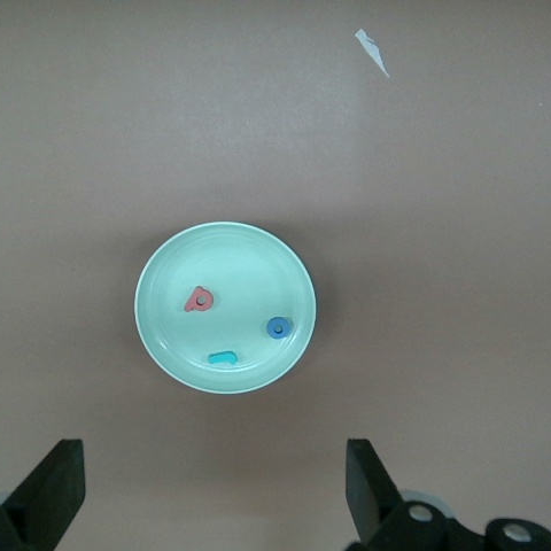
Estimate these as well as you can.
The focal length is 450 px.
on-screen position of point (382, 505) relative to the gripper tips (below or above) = below
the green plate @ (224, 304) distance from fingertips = 34.9 cm
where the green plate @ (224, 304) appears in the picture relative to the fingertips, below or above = above
